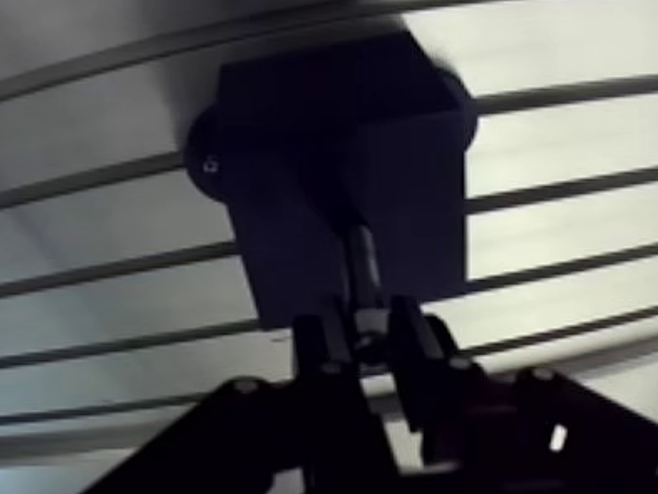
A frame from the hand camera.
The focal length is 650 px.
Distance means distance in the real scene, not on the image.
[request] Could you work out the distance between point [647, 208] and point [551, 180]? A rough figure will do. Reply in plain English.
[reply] Best guess: 64 mm.
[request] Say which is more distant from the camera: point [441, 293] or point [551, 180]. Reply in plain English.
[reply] That would be point [551, 180].
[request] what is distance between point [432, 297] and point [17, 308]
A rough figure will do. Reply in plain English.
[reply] Looks like 208 mm.
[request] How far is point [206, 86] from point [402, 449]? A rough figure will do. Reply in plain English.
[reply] Roughly 254 mm.
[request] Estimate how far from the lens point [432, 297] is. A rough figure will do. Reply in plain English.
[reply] It's roughly 225 mm from the lens.
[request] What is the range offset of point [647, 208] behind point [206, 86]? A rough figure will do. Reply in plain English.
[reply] Estimated 62 mm.
